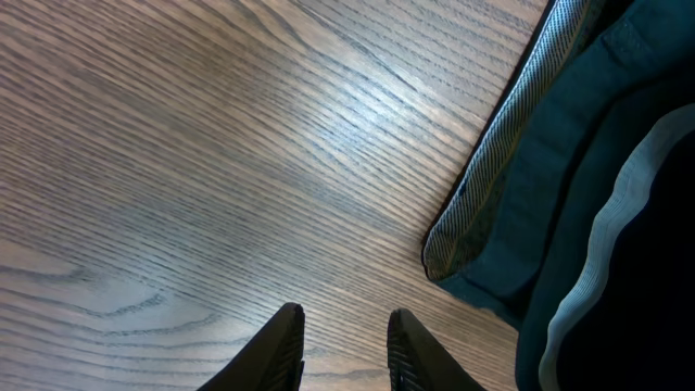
- the dark fabric at pixel [645, 43] horizontal side vs hand: Right
- wrist frame vert delta from the gripper axis to the dark fabric at pixel [645, 43]: 6.3 cm up
- fingertip plane to the dark fabric at pixel [645, 43]: 13.9 cm
